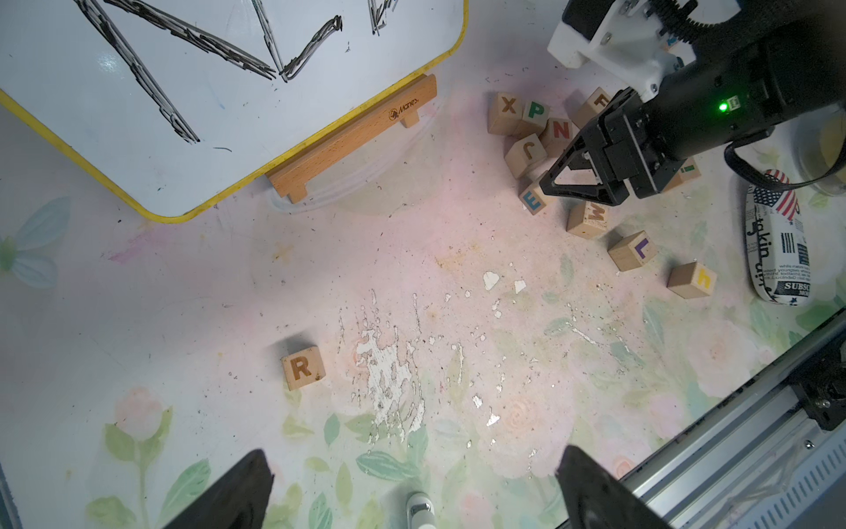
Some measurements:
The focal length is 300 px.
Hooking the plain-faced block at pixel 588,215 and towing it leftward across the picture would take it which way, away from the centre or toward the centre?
toward the centre
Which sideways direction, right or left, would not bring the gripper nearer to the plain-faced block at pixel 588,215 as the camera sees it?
left
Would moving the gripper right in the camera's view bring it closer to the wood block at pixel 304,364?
no
